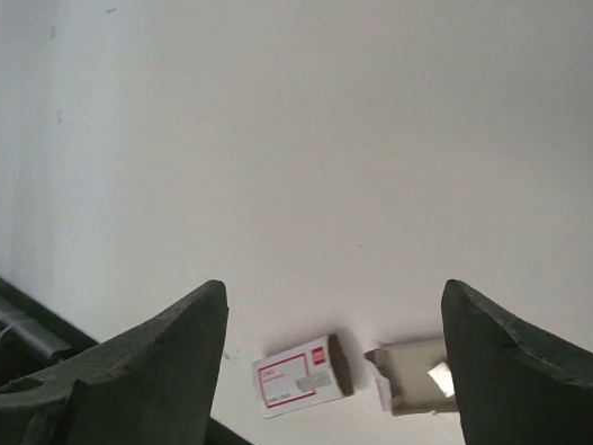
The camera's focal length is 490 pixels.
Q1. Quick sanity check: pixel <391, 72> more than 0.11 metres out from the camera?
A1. Yes

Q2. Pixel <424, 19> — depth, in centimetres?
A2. Depth: 26.4 centimetres.

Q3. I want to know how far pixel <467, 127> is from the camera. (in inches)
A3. About 9.8 inches.

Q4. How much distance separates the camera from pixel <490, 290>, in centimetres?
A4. Its depth is about 24.2 centimetres.

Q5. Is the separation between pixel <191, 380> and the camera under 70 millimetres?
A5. No

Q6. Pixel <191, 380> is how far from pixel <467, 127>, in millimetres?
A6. Best guess: 198 millimetres.

